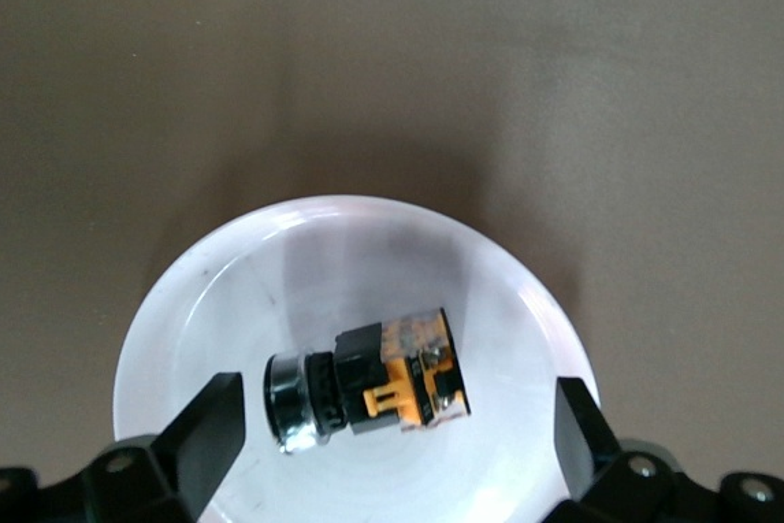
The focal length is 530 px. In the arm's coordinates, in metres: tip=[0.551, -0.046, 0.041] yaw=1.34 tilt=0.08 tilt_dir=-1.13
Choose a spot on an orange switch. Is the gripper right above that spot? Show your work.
Orange switch: at (364, 381)
Spot straight below the gripper: (406, 381)
Offset right in the picture ≈ -0.013 m
Offset up in the picture ≈ 0.000 m
Picture right, in the arm's axes = (cos(yaw), sin(yaw)) = (cos(1.34), sin(1.34)) = (0.229, 0.973)
Picture up, in the arm's axes = (-sin(yaw), cos(yaw)) = (-0.973, 0.229)
Move = offset right × picture right + offset up × picture up = -0.013 × (0.229, 0.973) + 0.000 × (-0.973, 0.229) = (-0.003, -0.013) m
New position = tip + move = (0.551, -0.046) + (-0.003, -0.013) = (0.548, -0.059) m
Length of the move = √((-0.003)² + (-0.013)²) = 0.013 m
Lined up (within 0.02 m)? 0.013 < 0.02, so yes
